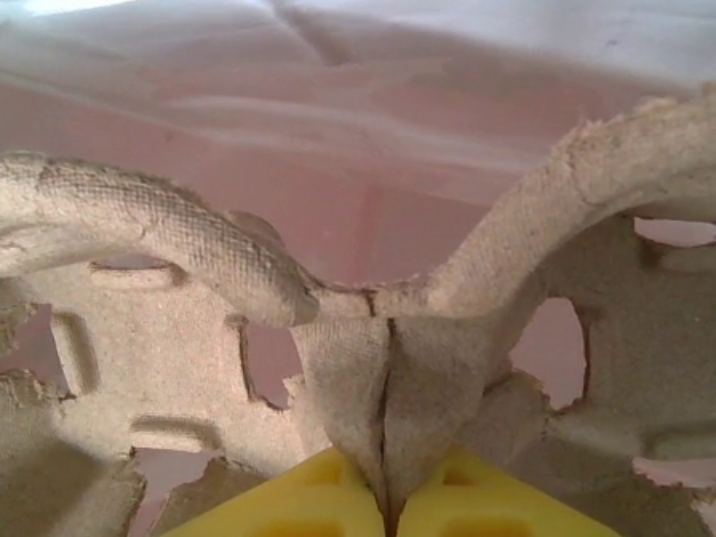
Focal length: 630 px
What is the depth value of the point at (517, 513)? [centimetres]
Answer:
7.0 centimetres
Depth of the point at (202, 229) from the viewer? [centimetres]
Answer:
7.2 centimetres
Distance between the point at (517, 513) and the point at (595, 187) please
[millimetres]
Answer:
37 millimetres
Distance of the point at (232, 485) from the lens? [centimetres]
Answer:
12.1 centimetres
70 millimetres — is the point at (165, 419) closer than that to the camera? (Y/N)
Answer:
N
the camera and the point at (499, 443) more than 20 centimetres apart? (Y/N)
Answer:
N
